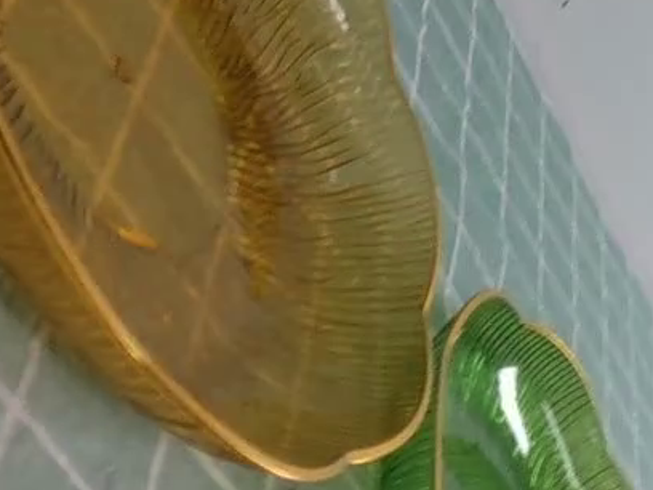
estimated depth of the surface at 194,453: 0.380 m
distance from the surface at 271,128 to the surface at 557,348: 0.155 m
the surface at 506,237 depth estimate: 0.692 m
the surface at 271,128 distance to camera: 0.475 m
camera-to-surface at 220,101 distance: 0.456 m
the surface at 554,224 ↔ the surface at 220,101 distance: 0.369 m
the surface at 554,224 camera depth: 0.787 m
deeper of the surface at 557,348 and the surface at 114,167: the surface at 557,348
